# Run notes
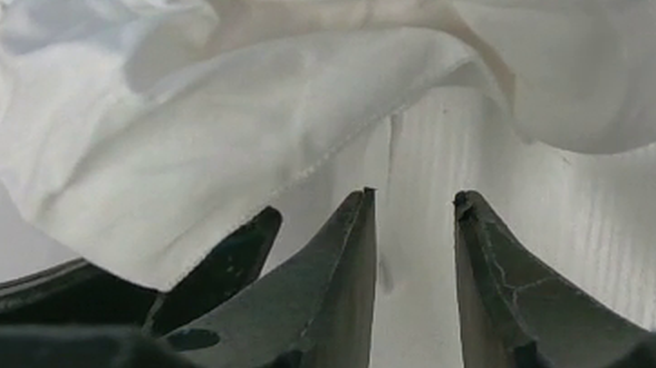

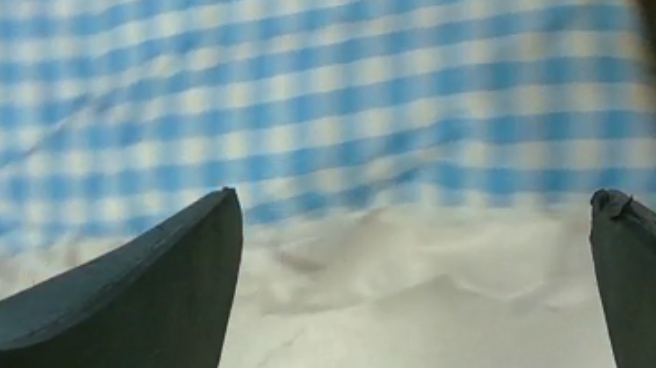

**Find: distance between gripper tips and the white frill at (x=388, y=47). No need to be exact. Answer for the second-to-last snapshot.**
4cm

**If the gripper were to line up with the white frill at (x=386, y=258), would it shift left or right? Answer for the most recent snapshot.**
left

